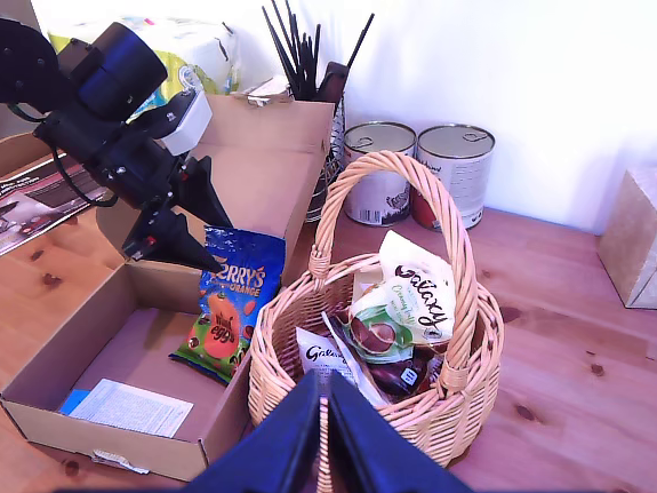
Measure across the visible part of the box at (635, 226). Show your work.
Actual size ~ 15.5 cm
Opposite edges: (635, 168), (635, 307)
Size in the image = 307 - 168 = 139 px
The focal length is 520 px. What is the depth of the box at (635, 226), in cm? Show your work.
Distance = focal length * actual size / size in the image = 520 * 15.5 / 139 = 58.0 cm
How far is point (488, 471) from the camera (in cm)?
44.7
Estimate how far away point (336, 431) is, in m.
0.106
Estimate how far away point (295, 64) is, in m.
0.722
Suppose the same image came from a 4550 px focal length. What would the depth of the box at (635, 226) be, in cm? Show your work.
Distance = focal length * actual size / size in the image = 4550 * 15.5 / 139 = 507.4 cm
